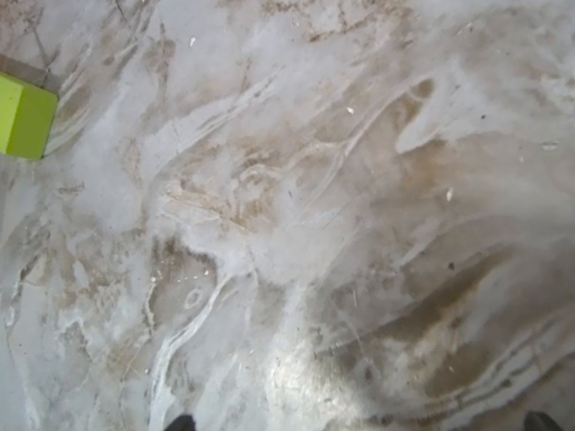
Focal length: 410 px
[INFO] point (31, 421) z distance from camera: 20.9 cm.
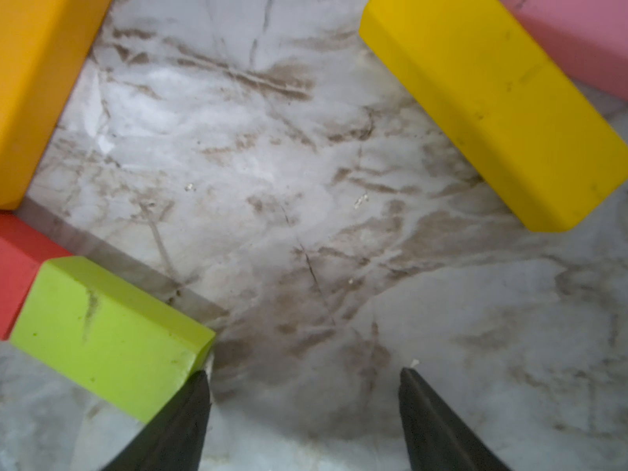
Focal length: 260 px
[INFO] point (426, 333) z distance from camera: 9.8 cm.
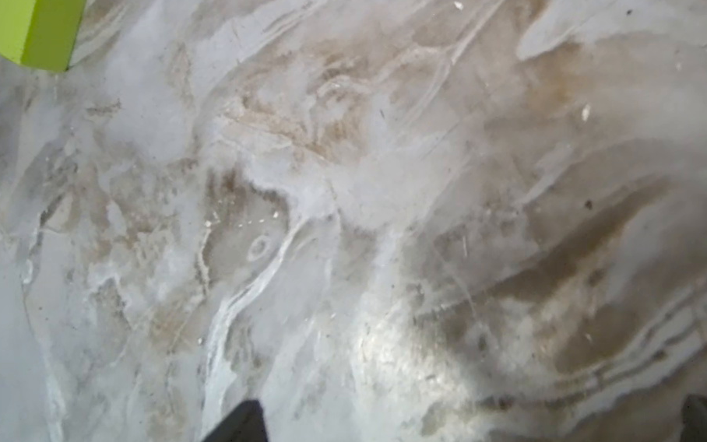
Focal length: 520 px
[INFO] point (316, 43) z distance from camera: 14.6 cm.
